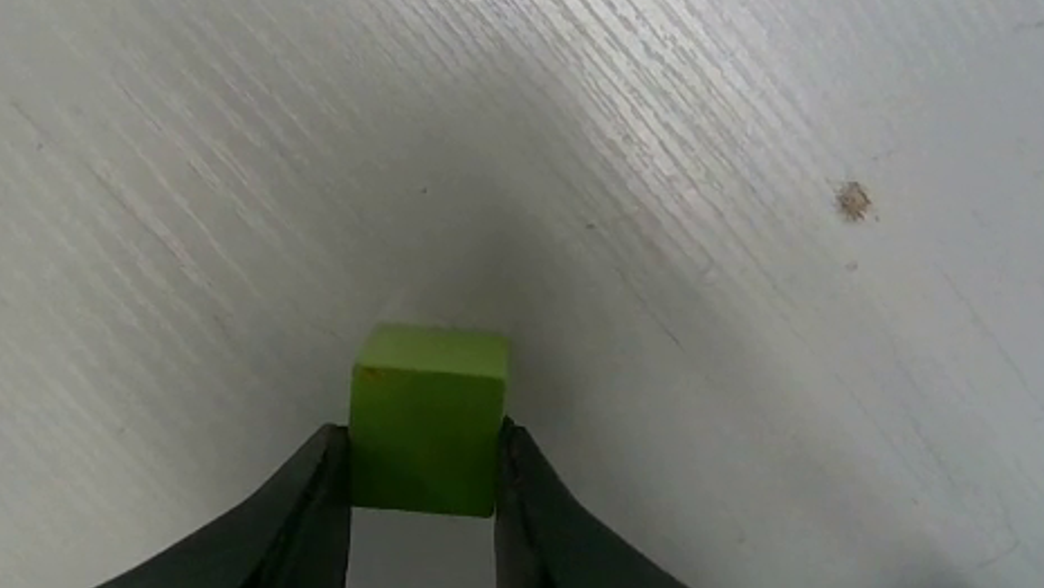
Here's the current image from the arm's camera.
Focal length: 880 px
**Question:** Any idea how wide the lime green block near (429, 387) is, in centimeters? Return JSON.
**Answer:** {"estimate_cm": 2.3}

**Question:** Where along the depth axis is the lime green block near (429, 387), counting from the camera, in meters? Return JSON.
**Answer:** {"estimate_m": 0.136}

